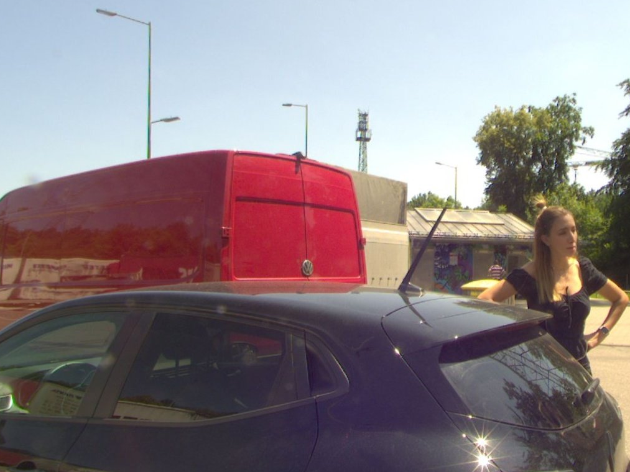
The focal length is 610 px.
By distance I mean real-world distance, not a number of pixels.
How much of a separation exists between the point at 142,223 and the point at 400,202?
15.0 feet

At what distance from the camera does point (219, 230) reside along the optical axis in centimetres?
510

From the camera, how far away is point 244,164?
5.28 meters

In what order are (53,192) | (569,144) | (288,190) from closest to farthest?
(288,190), (53,192), (569,144)

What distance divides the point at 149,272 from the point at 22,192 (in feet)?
9.96

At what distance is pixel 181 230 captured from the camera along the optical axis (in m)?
5.46

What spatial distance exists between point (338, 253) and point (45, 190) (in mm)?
3584

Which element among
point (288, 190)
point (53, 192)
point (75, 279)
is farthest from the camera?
point (53, 192)

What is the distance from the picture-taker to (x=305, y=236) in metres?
5.60

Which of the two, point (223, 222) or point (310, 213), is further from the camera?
point (310, 213)

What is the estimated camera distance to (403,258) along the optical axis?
9.32 m

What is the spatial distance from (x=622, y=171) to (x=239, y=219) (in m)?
50.8

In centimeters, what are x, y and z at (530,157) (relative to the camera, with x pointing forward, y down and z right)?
(6501, -836, 2361)

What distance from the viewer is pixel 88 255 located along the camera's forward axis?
6.46 m

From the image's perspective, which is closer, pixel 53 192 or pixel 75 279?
pixel 75 279

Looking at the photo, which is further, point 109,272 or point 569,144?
point 569,144

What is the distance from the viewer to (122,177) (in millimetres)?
6239

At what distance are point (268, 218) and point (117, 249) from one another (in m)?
1.64

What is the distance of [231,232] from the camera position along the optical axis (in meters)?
5.07

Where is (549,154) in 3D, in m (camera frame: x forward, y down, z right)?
(60.27, -8.06, 23.96)

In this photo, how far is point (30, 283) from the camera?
7.31 meters

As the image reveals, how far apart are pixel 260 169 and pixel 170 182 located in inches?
33.3

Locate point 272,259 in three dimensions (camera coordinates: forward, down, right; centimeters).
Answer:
(533, 20, -35)
